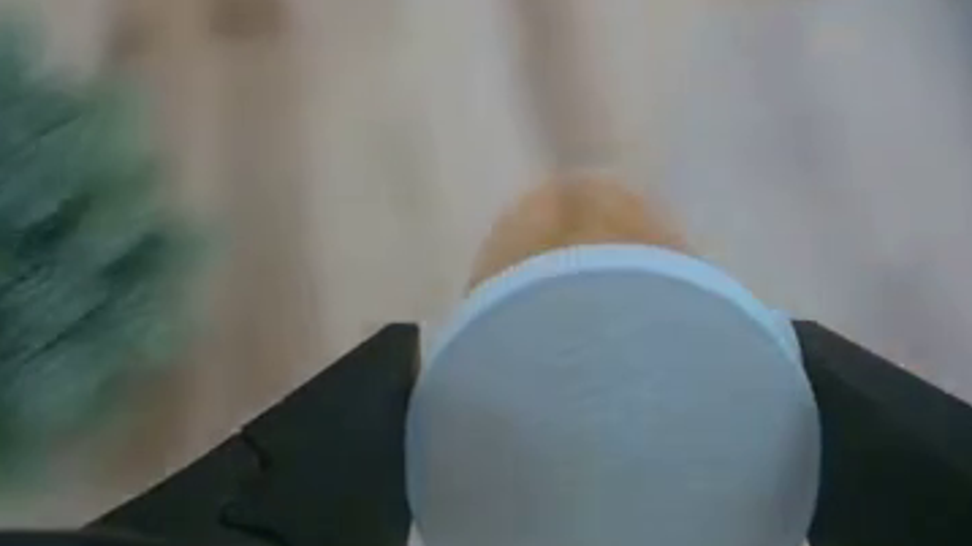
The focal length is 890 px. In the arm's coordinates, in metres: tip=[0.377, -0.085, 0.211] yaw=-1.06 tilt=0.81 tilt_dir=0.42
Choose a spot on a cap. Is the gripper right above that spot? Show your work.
Cap: pixel (614, 446)
Going straight down, the gripper lands at: (600, 355)
Offset right in the image ≈ -0.001 m
Offset up in the image ≈ -0.013 m
Image right, in the arm's axes = (cos(yaw), sin(yaw)) = (cos(-1.06), sin(-1.06)) = (0.489, -0.872)
Image up, in the arm's axes = (-sin(yaw), cos(yaw)) = (0.872, 0.489)
Move = offset right · image right + offset up · image up = -0.001 · (0.489, -0.872) + (-0.013) · (0.872, 0.489) = (-0.012, -0.005) m
Target = tip + move = (0.377, -0.085) + (-0.012, -0.005) = (0.365, -0.090) m
Distance to move = √((-0.012)² + (-0.005)²) = 0.013 m
Lined up (within 0.02 m)? 0.013 < 0.02, so yes
